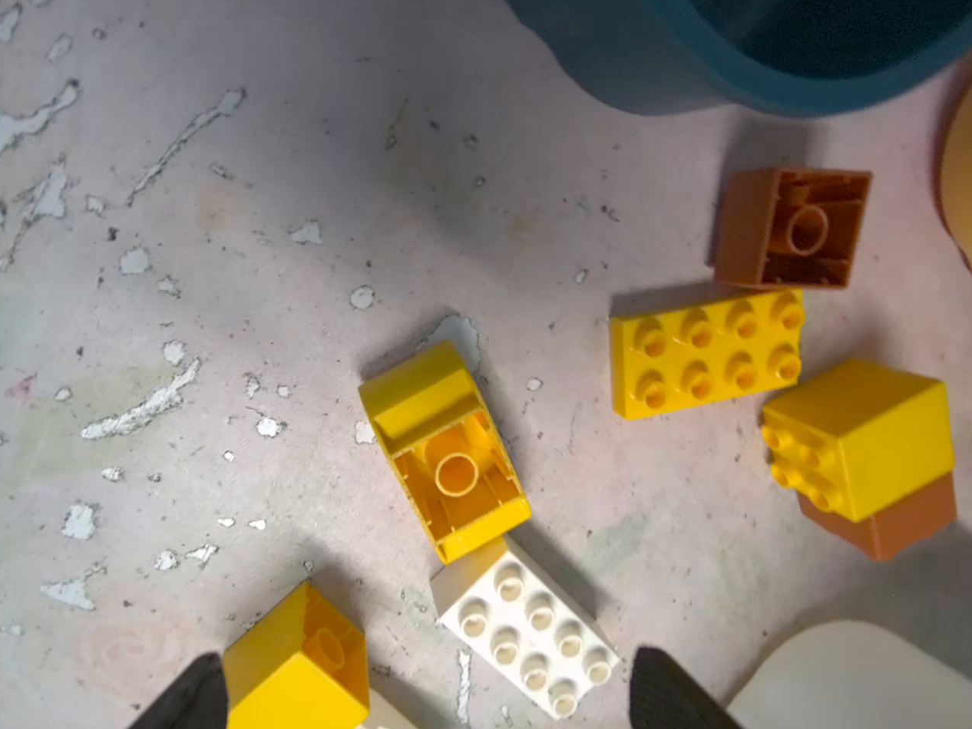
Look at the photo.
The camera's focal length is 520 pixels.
Which way along the image's horizontal axis does the small yellow plastic brick @ <295, 687> need to go to meet the dark blue plastic tub @ <666, 32>? Reply with left or right. Format: JSON
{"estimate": "right"}
Depth relative to the camera, the small yellow plastic brick @ <295, 687> vs the dark blue plastic tub @ <666, 32>: closer or farther? Format: JSON
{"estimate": "farther"}
Should the gripper go down or up in the frame to widen its gap from the dark blue plastic tub @ <666, 32>? Format: JSON
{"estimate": "down"}
To get to the dark blue plastic tub @ <666, 32>, does the small yellow plastic brick @ <295, 687> need to travel up or down in the frame? Format: JSON
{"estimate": "up"}
